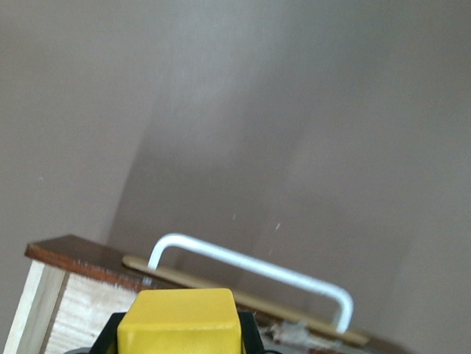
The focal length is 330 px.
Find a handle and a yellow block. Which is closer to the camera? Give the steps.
Handle: at (344, 316), depth ≈ 26.2 cm
Yellow block: at (180, 336), depth ≈ 12.2 cm
Compare the depths: 12.2 < 26.2
Closer to the camera: yellow block
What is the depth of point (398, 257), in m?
0.406
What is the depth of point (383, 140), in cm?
39.3
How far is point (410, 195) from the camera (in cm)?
39.9
